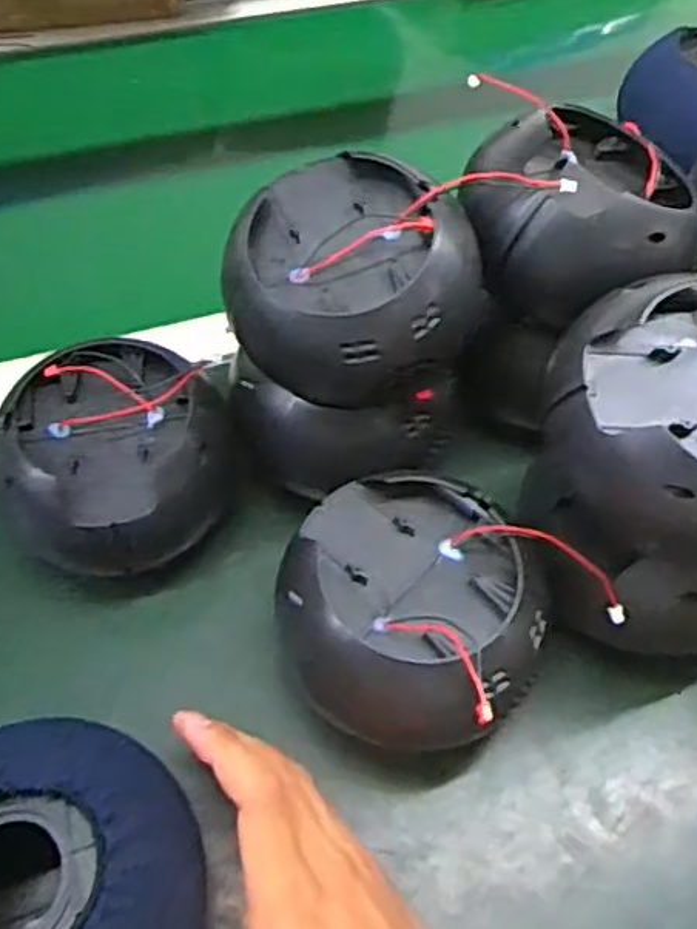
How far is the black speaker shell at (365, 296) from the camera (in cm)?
46.0
